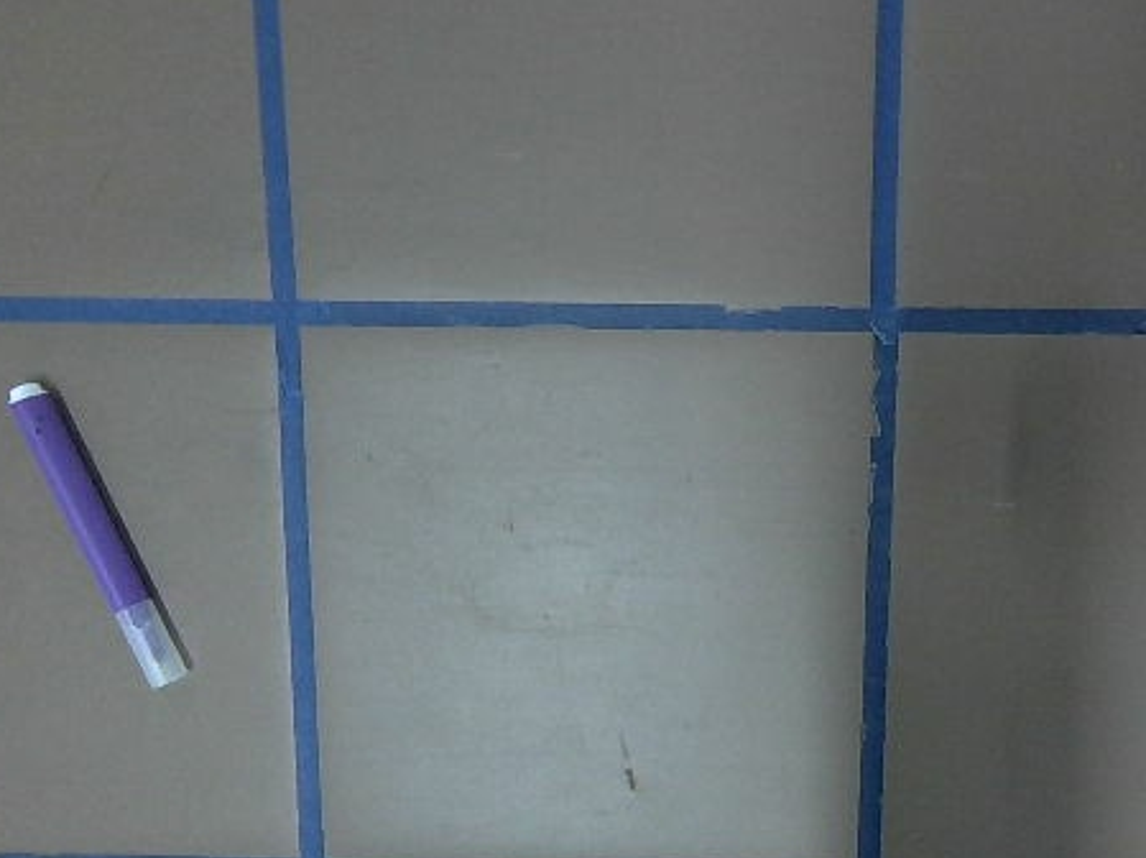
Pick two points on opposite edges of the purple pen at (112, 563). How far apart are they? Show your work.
True size ≈ 13.3 cm
Endpoints: (22, 383), (171, 680)
Apparent size = √((171 - 22)² + (680 - 383)²) = 332 px
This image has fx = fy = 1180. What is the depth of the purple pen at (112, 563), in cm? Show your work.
Distance = focal length × true size / apparent size = 1180 × 13.3 / 332 = 47.3 cm
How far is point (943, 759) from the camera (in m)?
0.502
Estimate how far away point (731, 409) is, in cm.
47.8
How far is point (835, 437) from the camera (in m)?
0.480
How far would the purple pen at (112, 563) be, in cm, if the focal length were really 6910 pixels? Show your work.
Distance = focal length × true size / apparent size = 6910 × 13.3 / 332 = 276.8 cm
